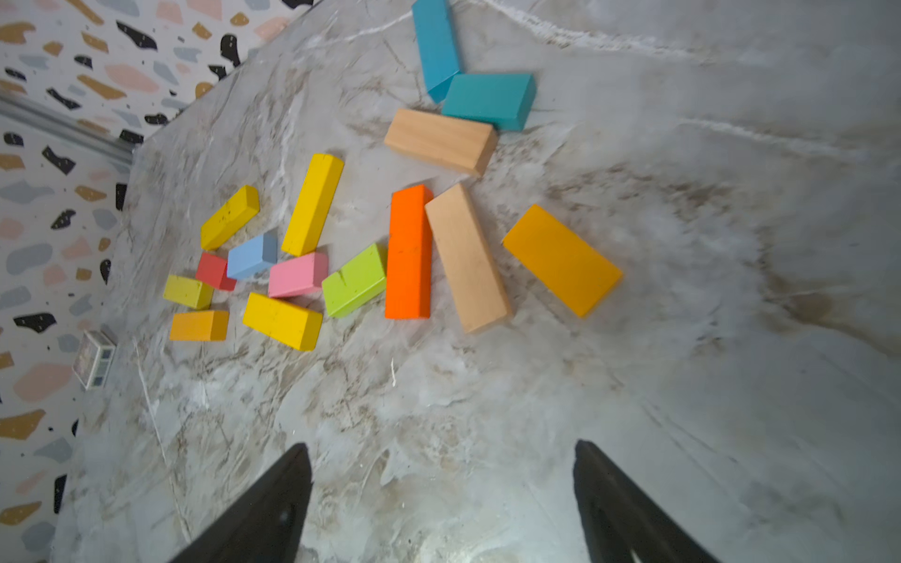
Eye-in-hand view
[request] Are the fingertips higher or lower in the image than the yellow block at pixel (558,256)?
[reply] The fingertips are lower in the image.
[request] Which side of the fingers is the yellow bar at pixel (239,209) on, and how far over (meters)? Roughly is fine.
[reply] 0.23 meters to the left.
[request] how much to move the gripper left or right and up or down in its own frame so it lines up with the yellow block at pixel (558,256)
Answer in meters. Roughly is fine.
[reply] Move 0.06 meters to the right and 0.02 meters up.
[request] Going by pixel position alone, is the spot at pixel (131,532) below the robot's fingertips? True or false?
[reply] True.
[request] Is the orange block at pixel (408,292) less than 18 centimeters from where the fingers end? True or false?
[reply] true
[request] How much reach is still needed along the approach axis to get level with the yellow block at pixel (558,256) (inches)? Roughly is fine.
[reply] Roughly 4 inches ahead of the tips.
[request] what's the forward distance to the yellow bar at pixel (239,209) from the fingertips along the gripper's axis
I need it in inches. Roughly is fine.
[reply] Roughly 11 inches.
